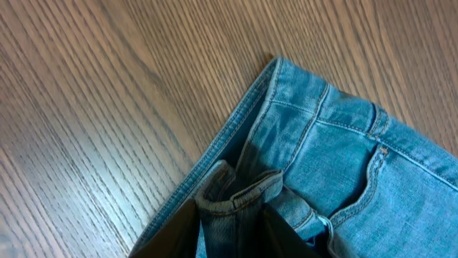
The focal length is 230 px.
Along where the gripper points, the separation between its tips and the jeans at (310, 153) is 7.7 cm.
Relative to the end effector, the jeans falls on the right.
